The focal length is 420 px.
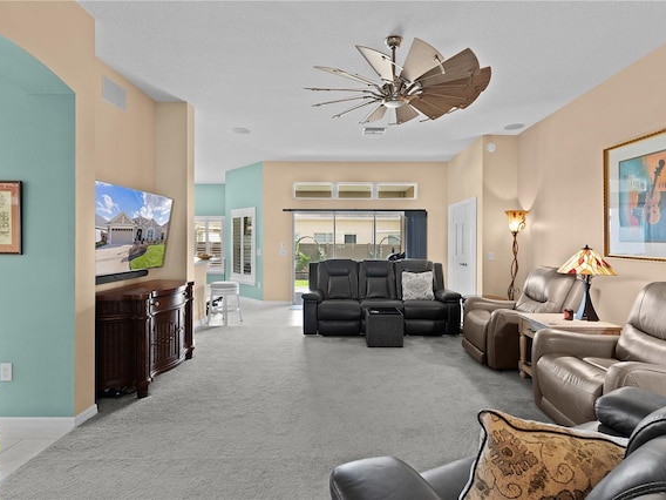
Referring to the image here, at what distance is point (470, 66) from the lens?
2.80 metres

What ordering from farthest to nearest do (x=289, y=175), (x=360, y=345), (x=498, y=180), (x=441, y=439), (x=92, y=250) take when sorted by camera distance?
(x=289, y=175) → (x=498, y=180) → (x=360, y=345) → (x=92, y=250) → (x=441, y=439)

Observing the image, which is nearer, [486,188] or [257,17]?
[257,17]

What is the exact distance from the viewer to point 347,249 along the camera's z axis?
9.14m

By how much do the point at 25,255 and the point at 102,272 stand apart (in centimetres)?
83

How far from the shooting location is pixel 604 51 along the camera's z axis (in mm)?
3588

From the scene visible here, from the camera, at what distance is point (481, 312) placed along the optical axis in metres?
5.00

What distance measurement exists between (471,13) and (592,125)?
90.5 inches

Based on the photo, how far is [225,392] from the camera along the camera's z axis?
3.85m

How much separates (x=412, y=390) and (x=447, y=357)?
1264 millimetres

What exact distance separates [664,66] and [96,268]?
516 cm

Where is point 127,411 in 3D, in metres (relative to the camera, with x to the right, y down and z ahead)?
(-1.65, 1.29, 3.43)

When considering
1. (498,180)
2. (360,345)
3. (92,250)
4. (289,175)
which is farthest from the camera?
(289,175)

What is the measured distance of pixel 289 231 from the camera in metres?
9.06

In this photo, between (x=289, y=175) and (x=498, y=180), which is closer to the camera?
(x=498, y=180)

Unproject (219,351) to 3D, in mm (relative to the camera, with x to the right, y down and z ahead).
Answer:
(-1405, 1265, 5286)

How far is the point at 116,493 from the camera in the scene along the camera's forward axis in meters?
2.28

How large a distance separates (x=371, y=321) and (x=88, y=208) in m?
3.44

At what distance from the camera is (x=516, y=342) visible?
4.29 meters

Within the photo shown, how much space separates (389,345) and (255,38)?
382cm

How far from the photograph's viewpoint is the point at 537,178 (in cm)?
584

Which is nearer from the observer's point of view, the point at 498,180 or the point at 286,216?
the point at 498,180

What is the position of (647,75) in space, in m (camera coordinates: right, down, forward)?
(2.80, -1.55, 3.63)
